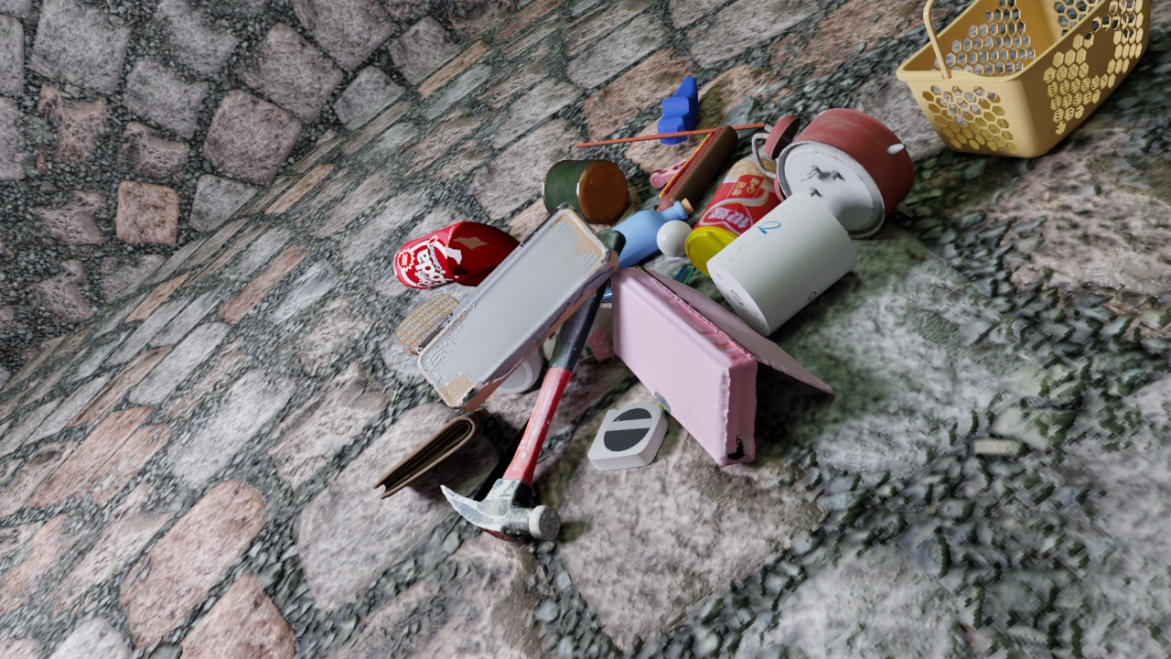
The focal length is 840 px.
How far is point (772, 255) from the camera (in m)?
0.707
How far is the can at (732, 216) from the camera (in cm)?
84.3
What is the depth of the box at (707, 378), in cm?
72.0
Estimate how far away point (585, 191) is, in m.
1.054
